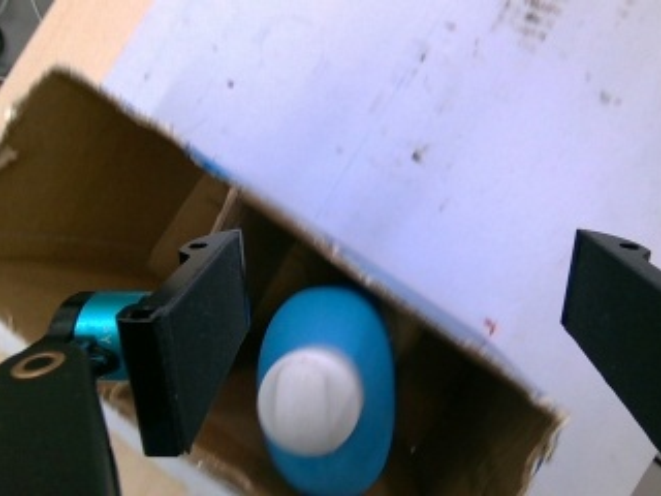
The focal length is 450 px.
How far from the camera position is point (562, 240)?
310 millimetres

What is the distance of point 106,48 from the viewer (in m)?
0.38

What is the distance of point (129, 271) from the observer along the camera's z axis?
1.054ft

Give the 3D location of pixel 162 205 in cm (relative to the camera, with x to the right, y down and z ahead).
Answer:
(-12.0, -3.0, 33.2)

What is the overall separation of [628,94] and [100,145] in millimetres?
348

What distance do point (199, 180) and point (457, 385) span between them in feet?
0.81

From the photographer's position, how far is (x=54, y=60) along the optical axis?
38.7 cm

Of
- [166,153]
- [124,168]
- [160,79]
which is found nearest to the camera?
[124,168]

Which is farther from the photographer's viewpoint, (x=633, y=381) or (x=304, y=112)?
(x=304, y=112)

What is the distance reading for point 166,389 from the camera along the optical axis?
2.90 inches

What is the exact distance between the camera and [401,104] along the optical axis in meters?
0.33

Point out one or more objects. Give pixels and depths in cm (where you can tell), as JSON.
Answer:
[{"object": "box", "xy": [85, 197], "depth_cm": 25.9}, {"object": "white cap", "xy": [306, 399]}, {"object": "bottle", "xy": [329, 385]}]

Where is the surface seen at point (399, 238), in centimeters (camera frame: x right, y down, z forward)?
(5.2, -0.7, 32.9)

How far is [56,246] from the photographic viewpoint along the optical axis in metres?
0.26

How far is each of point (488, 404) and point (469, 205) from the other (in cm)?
14.2

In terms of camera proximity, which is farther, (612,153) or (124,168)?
(612,153)

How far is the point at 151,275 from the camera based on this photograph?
1.128 ft
